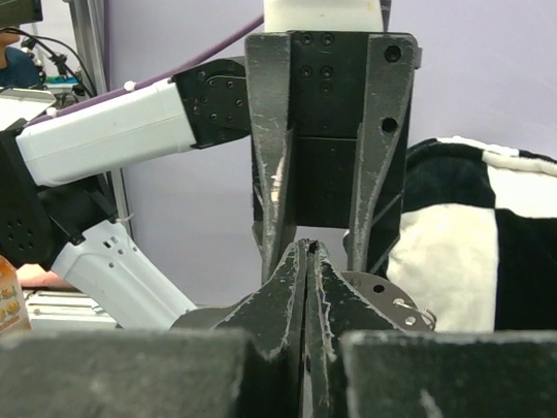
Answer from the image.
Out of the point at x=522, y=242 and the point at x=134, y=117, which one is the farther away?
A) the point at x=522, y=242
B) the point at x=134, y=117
A) the point at x=522, y=242

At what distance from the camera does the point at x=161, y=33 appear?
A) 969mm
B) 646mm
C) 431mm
B) 646mm

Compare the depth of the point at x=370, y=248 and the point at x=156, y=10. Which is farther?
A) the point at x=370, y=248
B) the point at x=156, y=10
B) the point at x=156, y=10

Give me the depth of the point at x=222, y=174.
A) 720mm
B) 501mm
A) 720mm

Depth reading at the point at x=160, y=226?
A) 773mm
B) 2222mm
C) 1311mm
A) 773mm

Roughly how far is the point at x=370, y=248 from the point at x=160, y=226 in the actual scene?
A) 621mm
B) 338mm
A) 621mm

